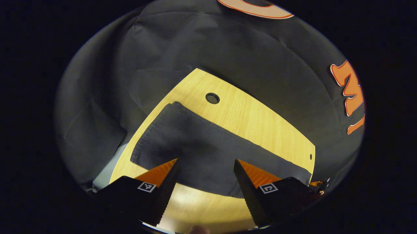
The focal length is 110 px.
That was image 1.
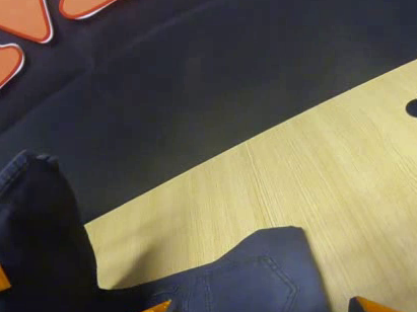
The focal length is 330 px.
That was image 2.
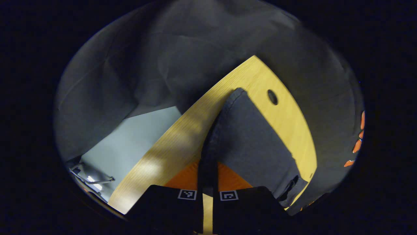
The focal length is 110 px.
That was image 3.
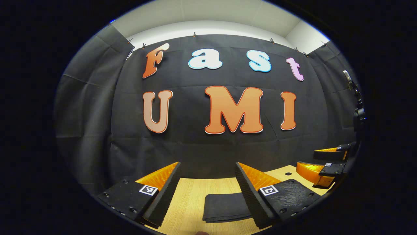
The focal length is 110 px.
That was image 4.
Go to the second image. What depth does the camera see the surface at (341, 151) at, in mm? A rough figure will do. 458
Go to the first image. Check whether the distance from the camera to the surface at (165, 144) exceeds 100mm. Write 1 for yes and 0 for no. 1
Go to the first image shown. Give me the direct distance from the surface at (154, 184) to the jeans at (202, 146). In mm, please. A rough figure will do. 209
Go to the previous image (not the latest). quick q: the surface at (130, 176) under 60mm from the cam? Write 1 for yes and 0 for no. 0
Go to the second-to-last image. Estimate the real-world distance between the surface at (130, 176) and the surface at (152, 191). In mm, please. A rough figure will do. 94
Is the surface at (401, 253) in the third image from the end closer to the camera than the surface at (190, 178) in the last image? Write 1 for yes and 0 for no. 1
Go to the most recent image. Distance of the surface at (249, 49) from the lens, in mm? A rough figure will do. 390
